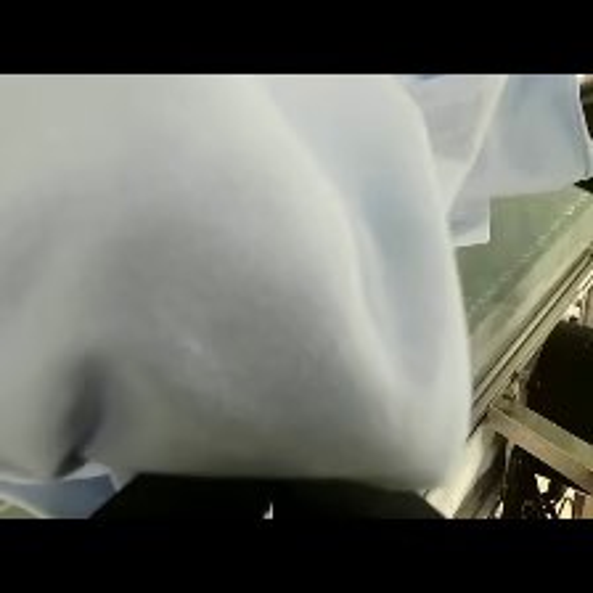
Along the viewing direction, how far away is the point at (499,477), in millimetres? About 577 mm from the camera.
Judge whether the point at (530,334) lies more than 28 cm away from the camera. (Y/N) Y
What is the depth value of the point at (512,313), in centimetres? That's 48.4 cm.
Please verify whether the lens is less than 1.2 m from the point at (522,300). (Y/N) Y
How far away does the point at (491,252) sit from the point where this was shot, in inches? Its depth is about 16.8 in.
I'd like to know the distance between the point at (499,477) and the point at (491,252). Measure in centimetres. approx 25.0 cm
